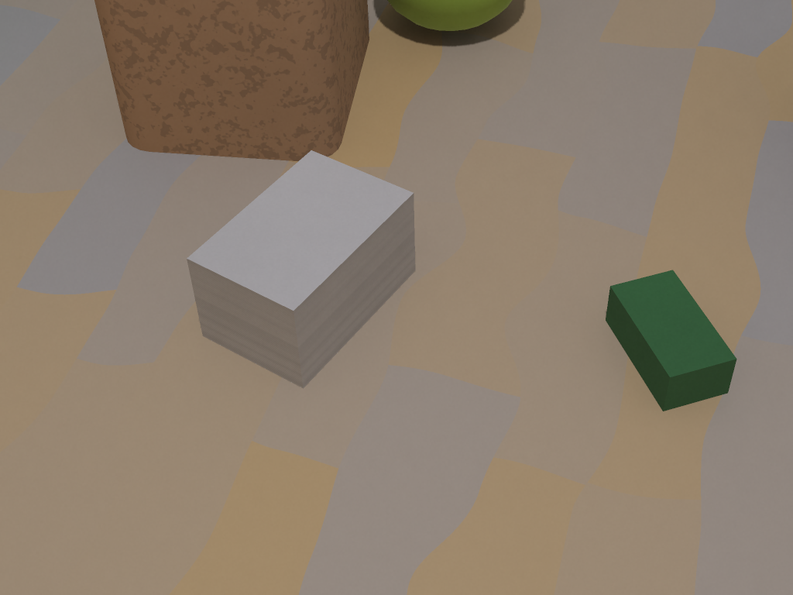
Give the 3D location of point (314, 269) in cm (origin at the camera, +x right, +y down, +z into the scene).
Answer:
(-2.3, -0.8, 33.8)

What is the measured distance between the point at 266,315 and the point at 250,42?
0.344ft

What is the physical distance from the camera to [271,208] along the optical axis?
0.357 m

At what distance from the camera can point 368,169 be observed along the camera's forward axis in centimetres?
42.0

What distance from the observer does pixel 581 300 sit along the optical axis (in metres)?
0.372

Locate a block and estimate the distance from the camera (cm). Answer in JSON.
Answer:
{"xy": [304, 266], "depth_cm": 33.9}

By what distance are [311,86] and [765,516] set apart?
0.657 ft

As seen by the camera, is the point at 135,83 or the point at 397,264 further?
the point at 135,83

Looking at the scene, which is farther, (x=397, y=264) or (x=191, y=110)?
(x=191, y=110)

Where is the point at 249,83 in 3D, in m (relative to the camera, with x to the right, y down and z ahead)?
(-0.049, -0.072, 0.403)

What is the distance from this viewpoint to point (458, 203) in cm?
40.6

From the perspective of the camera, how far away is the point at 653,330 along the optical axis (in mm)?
342

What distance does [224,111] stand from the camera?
0.413 meters

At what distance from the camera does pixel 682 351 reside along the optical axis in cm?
33.6

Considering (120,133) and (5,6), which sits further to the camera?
(5,6)

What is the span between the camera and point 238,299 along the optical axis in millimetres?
340

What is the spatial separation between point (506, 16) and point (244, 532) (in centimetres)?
26.1

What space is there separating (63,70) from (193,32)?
100mm
